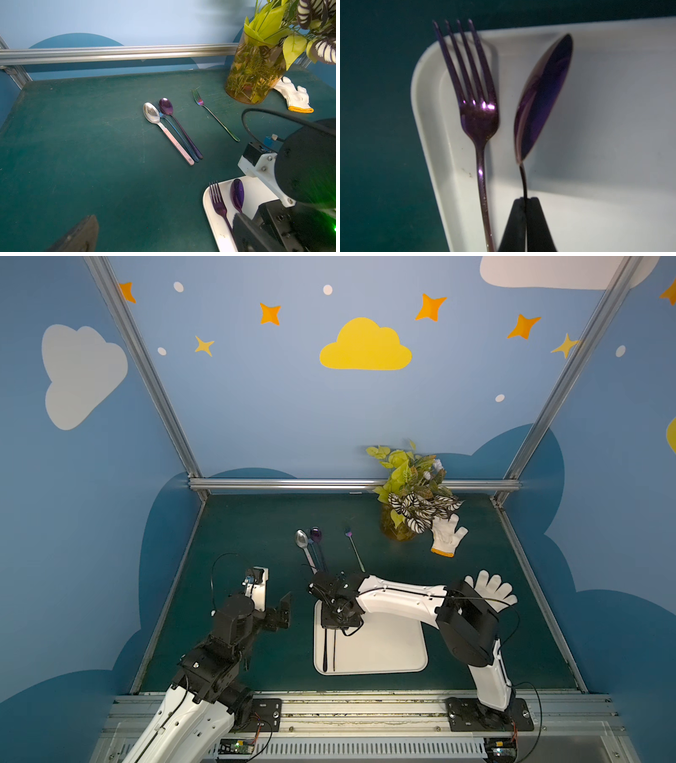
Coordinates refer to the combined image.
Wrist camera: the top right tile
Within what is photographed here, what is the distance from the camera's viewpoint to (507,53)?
8.2 centimetres

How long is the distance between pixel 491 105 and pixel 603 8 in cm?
6.9

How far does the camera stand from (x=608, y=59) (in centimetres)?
7.2

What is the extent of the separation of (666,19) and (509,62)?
0.232 ft

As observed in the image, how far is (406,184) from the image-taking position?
138 mm

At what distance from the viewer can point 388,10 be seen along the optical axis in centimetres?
9.4

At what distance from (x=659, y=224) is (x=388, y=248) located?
239mm

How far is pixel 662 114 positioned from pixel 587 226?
0.08m

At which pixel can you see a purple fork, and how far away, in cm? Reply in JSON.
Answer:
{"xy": [478, 118], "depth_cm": 9.3}

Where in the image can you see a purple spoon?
(542, 96)

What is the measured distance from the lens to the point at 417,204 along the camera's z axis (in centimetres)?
14.2

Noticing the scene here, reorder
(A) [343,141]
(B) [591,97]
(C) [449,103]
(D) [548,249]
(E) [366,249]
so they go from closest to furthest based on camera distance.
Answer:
1. (D) [548,249]
2. (B) [591,97]
3. (C) [449,103]
4. (A) [343,141]
5. (E) [366,249]

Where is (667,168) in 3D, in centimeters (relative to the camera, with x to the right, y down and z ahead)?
(9.0, 2.2, 8.2)

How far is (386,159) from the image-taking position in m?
0.13

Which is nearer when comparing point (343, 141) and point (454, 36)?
point (454, 36)

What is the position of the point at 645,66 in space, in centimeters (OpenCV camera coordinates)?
(6.6, -2.6, 7.0)

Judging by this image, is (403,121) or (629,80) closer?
(629,80)

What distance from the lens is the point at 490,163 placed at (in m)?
0.11

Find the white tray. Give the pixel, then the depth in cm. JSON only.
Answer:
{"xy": [638, 133], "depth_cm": 8.0}

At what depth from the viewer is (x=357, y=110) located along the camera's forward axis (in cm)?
12.4
